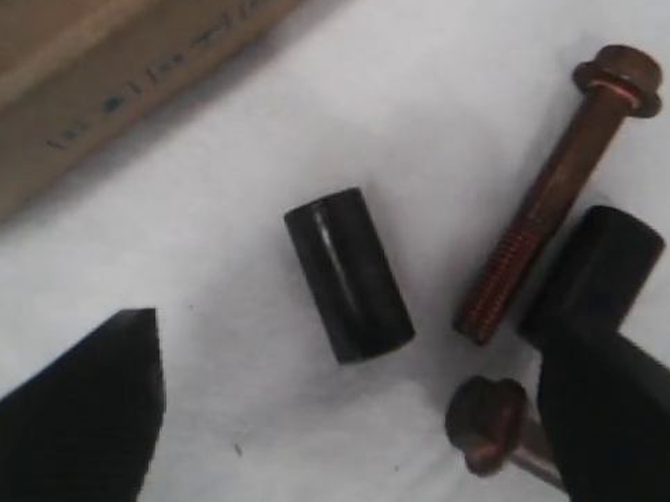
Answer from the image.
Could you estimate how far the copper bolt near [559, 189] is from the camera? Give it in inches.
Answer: 5.5 inches from the camera.
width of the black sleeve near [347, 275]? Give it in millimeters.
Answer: Just about 16 millimeters.
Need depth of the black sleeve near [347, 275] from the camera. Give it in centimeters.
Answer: The camera is 12.7 centimeters from the black sleeve near [347, 275].
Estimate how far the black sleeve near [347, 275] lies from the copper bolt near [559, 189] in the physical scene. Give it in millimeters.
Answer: 47 millimeters or so.
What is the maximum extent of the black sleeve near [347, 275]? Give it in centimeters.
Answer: around 3.1 centimeters
